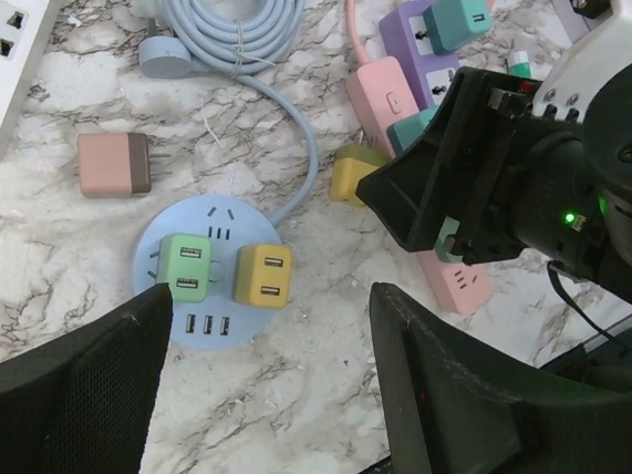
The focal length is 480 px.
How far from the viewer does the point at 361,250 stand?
0.413 metres

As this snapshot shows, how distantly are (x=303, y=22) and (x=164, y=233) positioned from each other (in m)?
0.217

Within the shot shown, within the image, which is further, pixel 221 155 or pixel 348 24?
pixel 348 24

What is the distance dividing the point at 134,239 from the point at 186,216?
4.5cm

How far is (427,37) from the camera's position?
16.55 inches

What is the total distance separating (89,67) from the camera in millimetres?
328

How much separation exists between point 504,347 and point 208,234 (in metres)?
0.316

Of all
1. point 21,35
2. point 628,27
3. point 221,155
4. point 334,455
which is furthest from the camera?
point 334,455

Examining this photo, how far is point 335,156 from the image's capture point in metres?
0.396

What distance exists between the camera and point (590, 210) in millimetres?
212

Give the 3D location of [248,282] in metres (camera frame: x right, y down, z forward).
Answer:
(-0.042, 0.029, 0.299)

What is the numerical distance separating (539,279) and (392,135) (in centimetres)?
23.7

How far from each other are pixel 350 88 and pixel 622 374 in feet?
1.258

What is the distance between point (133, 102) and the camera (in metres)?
0.339

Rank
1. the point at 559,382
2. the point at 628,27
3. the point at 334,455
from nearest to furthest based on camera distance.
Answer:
the point at 559,382 < the point at 628,27 < the point at 334,455

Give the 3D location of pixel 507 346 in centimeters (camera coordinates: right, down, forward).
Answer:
(18.7, 10.7, 47.8)

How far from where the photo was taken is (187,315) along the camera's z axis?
1.050 ft

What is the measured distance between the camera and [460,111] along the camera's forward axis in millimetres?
237

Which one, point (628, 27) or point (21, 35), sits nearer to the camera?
point (628, 27)

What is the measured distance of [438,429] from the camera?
86 millimetres

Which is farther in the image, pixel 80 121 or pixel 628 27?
pixel 80 121

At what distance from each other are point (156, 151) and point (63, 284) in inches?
4.43

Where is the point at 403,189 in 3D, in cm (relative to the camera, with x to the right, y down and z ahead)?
(5.3, -2.8, 29.4)
